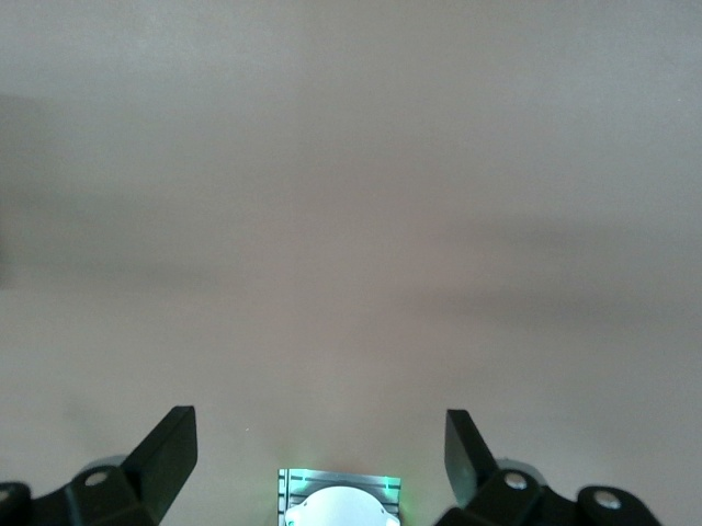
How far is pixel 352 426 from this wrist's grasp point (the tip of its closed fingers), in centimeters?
51.0

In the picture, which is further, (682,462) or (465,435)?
(682,462)

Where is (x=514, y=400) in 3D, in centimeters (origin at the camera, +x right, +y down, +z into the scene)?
(23.4, 19.8, 61.4)

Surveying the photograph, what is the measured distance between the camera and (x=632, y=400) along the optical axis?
60.7 centimetres

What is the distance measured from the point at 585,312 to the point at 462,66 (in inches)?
13.98

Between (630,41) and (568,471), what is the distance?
23.62 inches

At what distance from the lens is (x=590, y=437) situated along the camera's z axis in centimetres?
63.1

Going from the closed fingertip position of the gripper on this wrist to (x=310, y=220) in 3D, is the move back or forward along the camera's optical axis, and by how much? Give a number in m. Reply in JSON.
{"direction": "forward", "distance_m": 0.371}

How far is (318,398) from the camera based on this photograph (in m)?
0.624

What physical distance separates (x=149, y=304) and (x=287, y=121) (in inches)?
12.36

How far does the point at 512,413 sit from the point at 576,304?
0.618 feet

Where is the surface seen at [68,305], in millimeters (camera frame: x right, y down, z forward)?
(-398, 57, 587)

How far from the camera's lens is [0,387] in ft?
2.087

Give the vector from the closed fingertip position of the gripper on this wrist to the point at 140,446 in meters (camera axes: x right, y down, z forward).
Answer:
(-0.051, -0.007, -0.043)

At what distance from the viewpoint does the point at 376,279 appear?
1.832 ft

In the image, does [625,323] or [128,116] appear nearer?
[128,116]

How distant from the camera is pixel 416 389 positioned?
613 mm

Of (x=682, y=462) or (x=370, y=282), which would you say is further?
(x=682, y=462)

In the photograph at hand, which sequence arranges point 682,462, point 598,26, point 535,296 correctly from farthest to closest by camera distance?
1. point 682,462
2. point 535,296
3. point 598,26

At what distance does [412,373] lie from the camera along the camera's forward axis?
1.983 feet

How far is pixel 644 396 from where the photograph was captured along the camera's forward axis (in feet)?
1.981

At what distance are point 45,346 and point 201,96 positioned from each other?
1.418ft

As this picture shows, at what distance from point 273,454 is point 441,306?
1.165 feet

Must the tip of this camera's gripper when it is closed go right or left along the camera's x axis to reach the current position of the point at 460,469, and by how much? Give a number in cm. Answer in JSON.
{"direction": "right", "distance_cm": 4.3}

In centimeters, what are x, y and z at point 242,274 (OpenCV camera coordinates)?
(-14.7, 1.3, 56.2)

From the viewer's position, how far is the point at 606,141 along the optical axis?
491 millimetres

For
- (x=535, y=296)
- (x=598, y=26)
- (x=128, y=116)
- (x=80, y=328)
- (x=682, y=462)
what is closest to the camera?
(x=598, y=26)
